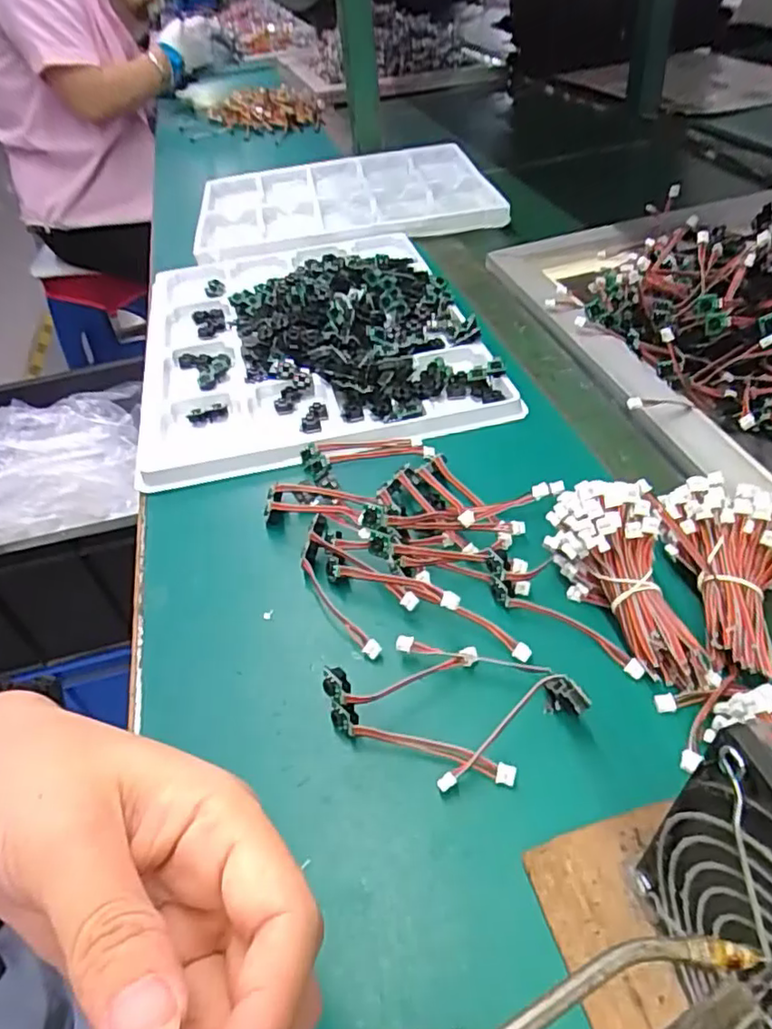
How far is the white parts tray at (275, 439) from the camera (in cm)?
57.1
